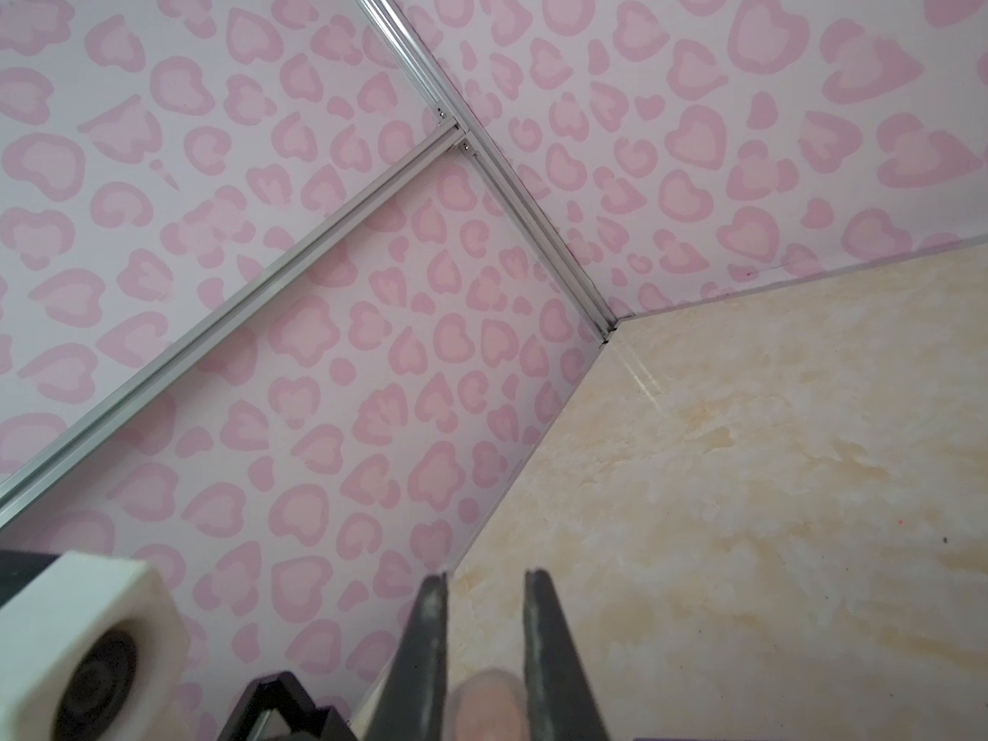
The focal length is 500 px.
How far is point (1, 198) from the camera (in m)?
0.522
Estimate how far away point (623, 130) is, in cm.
63.8
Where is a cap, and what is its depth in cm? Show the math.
Location: (488, 722)
Edges: (446, 716), (526, 716)
Apparent span = 526 - 446 = 80 px
True span ≈ 1.0 cm
Distance = focal length × true span / apparent span = 500 × 1.0 / 80 = 6.2 cm
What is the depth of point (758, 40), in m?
0.487
